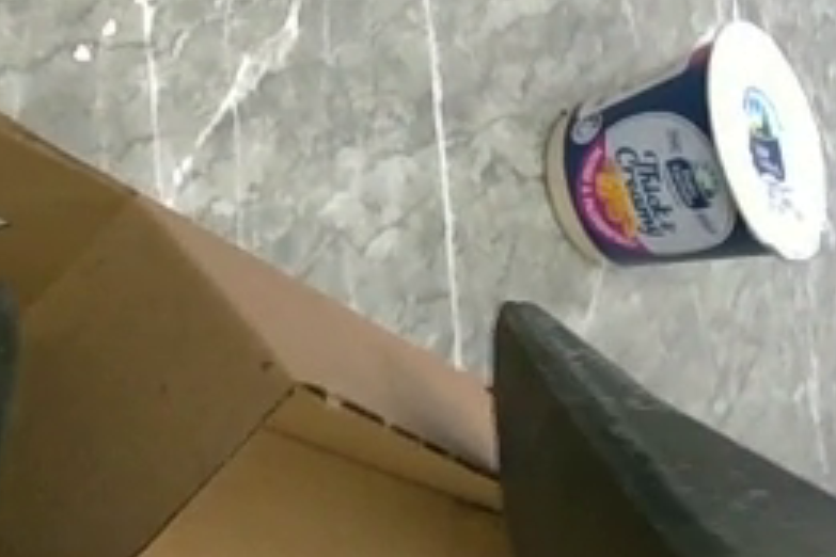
Which is the far one, the cardboard at pixel (248, 548) or the yogurt cup?
Answer:
yogurt cup
Please check if the yogurt cup's width goes beyond 1.2 inches.
Answer:
yes
The length of the yogurt cup is what, in inches? Number only.
Answer:
3.3
